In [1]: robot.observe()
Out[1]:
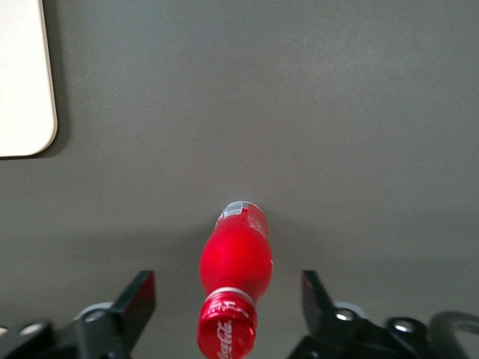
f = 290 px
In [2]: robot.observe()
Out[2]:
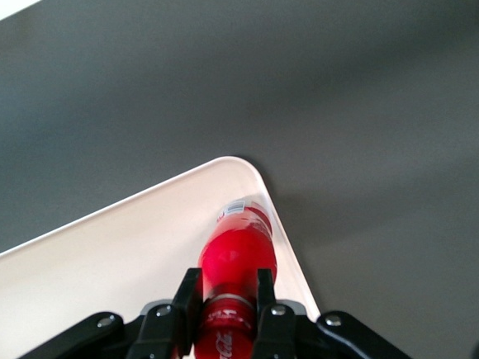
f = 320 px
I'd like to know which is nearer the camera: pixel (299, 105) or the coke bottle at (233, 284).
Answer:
coke bottle at (233, 284)
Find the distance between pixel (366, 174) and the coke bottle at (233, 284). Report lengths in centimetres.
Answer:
20.7
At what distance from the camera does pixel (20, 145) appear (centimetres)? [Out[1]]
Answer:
29.1
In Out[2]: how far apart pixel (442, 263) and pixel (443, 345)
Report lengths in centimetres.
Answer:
8.4
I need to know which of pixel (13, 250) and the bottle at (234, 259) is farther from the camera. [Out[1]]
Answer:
pixel (13, 250)
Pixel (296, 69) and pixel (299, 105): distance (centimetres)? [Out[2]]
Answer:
3.5
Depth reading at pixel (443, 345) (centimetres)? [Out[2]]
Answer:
31.0
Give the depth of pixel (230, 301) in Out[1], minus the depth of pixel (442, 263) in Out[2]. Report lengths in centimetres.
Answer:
-17.2
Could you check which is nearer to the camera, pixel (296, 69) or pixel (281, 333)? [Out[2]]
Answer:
pixel (281, 333)
